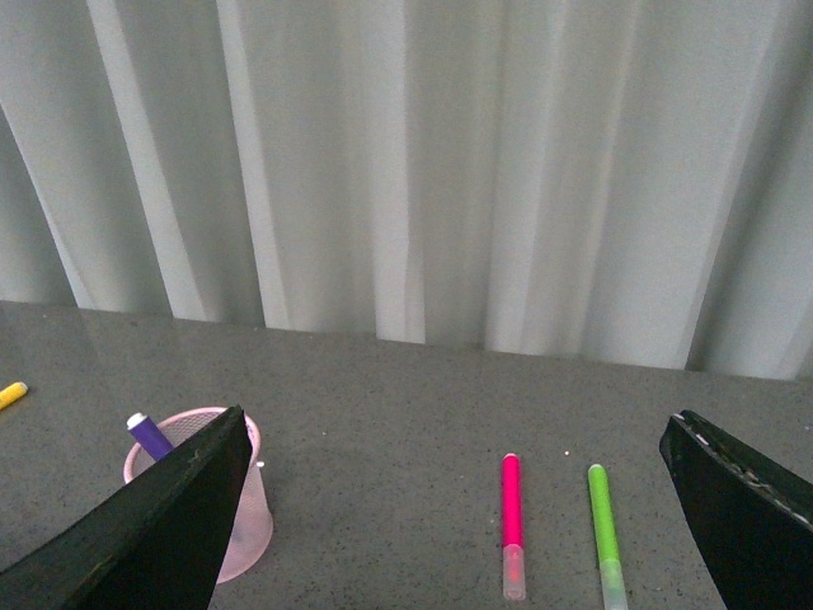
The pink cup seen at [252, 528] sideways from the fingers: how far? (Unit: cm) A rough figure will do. 12 cm left
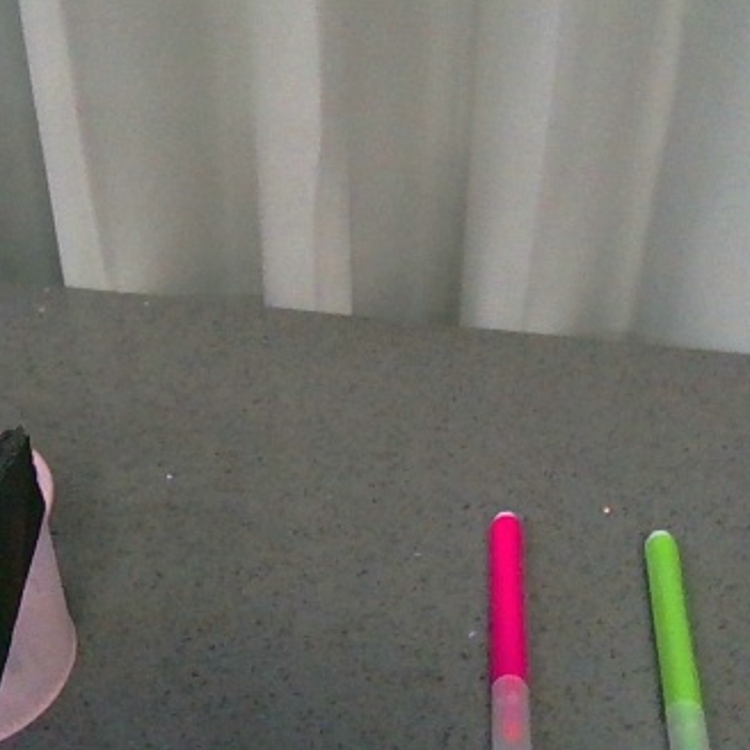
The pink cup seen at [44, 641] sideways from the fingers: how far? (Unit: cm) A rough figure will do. 12 cm left
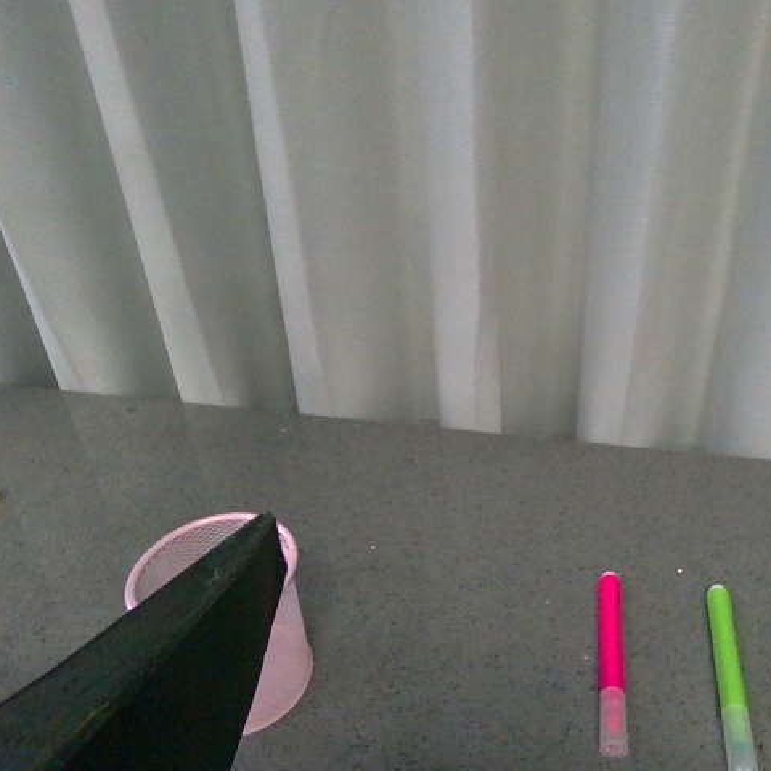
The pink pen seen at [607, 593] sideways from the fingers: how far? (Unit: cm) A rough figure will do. 8 cm right
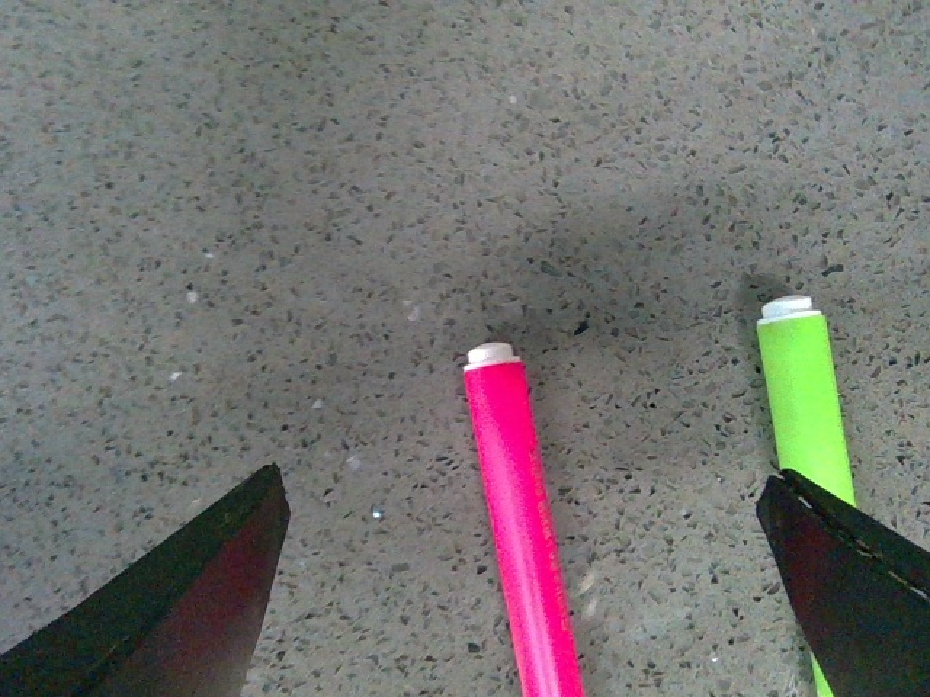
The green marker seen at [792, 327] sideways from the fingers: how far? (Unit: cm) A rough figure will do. 7 cm right
